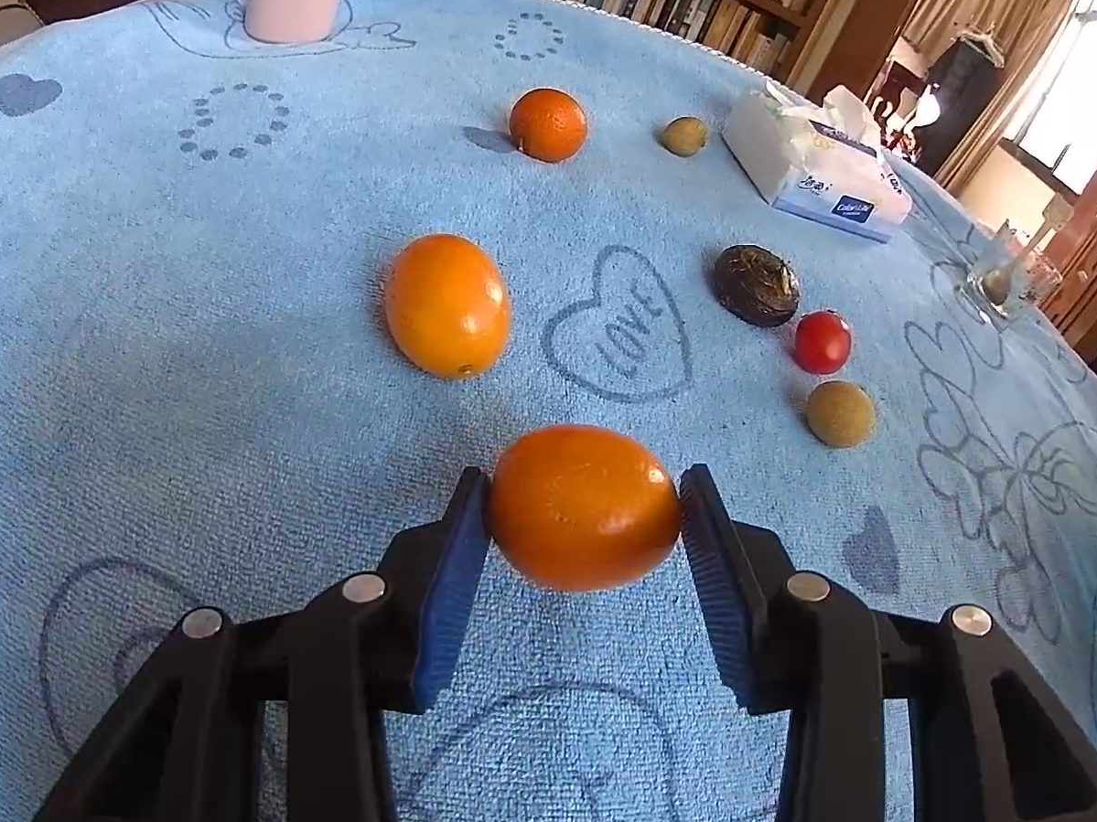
If a detector's box slid from the orange at (583, 507) onto the red tomato at (822, 337) by mistake, did it slide right or left?
Right
If both were identical tools, which would look larger to this wrist camera, the dark round fruit at (756, 283) or the orange at (583, 507)?
The orange
If the items were listed from top to bottom as they appear in the image, would the orange at (583, 507) come after the dark round fruit at (756, 283)?
Yes
To carry the dark round fruit at (756, 283) over to the orange at (583, 507), should the arm head toward the left side of the frame?
Yes
